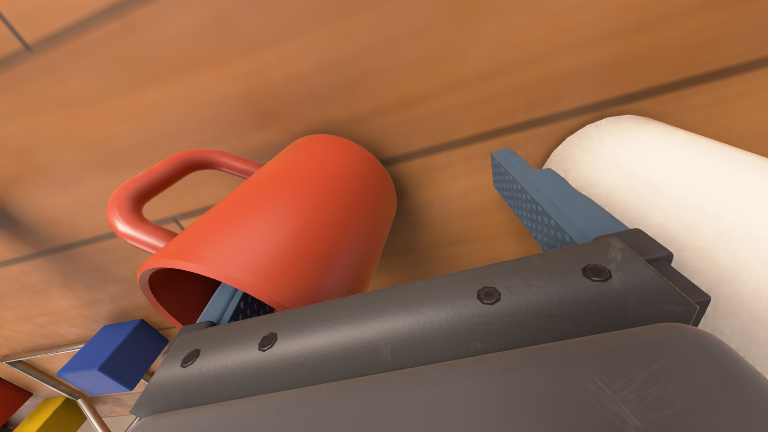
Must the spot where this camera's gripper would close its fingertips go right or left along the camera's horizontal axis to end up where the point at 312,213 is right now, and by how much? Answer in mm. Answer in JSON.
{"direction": "left", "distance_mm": 29}

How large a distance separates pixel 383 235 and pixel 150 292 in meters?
0.095

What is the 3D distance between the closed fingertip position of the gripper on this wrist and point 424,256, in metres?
0.077

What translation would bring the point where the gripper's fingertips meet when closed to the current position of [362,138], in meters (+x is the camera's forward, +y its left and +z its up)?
(0.011, 0.015, 0.035)

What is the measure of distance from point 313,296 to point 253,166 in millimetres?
94

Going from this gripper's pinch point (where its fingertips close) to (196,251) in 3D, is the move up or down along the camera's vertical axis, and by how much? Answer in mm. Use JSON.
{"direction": "down", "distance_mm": 20}

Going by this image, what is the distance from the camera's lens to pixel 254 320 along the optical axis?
71mm

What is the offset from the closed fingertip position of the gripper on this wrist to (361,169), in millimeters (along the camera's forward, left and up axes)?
(-18, 13, 12)

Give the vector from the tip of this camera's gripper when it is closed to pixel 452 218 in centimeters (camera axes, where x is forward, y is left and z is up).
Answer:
(3.8, -4.4, -1.2)

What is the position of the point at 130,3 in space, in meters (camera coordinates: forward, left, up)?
(0.132, 0.120, 0.101)

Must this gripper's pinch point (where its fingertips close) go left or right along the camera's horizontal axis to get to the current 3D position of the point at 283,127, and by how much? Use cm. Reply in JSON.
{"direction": "left", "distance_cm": 6.1}

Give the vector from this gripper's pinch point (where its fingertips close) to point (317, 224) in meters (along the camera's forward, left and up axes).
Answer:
(-0.051, 0.026, -0.013)

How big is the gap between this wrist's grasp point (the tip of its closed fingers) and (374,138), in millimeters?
38

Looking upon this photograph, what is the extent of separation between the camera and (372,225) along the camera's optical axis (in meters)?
0.125

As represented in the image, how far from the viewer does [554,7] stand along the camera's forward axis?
4.93 inches

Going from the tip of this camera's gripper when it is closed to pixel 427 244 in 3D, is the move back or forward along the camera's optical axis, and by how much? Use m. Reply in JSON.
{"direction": "forward", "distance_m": 0.052}

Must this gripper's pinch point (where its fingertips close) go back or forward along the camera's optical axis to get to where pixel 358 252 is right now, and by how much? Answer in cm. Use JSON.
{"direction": "back", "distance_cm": 4.1}

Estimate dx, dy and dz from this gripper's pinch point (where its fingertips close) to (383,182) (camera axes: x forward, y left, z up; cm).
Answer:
(-0.8, 0.3, 0.7)

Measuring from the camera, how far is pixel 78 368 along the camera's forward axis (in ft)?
0.784

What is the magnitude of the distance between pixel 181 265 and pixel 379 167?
0.095 m
